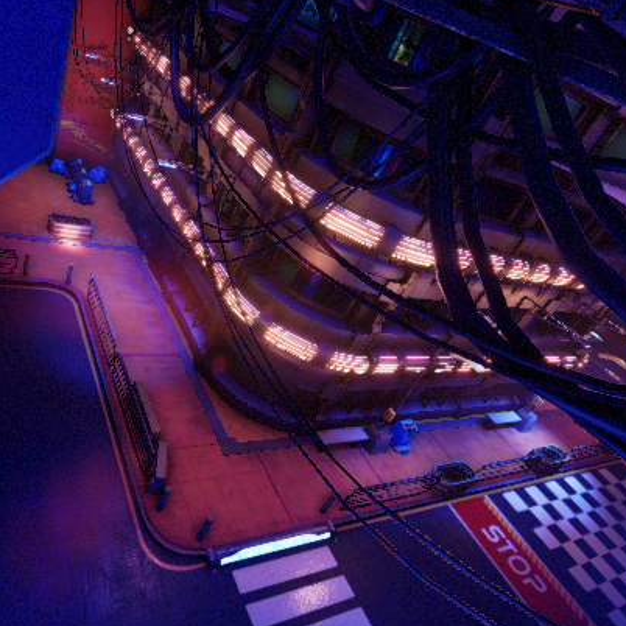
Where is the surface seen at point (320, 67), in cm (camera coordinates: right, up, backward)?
(4, 294, -620)

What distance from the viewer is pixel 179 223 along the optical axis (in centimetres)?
2223

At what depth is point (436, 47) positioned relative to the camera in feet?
15.1

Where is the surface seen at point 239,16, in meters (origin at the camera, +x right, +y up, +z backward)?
(-2.39, 9.13, -15.62)

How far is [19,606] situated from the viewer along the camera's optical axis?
11.1 meters

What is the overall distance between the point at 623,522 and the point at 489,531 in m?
9.55

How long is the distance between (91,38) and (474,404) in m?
30.2

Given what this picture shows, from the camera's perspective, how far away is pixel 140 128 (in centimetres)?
2818

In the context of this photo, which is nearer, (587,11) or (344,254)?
(587,11)

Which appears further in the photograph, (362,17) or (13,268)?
(13,268)

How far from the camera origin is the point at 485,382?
2602 cm

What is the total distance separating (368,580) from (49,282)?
17912mm

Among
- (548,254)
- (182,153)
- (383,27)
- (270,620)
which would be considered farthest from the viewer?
(182,153)

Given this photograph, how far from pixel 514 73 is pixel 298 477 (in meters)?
16.6

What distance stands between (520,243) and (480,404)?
11.5m

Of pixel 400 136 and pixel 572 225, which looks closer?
pixel 572 225

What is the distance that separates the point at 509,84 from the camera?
429cm

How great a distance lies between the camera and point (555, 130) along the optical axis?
3.68 meters

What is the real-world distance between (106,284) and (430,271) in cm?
1522

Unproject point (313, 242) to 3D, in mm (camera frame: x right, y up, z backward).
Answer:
(-91, 2304, -16726)

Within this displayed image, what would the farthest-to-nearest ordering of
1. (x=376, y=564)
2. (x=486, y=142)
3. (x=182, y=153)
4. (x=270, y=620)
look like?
(x=182, y=153), (x=376, y=564), (x=270, y=620), (x=486, y=142)

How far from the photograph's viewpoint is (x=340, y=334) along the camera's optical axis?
18.0 metres

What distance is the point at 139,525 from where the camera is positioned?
46.8 ft
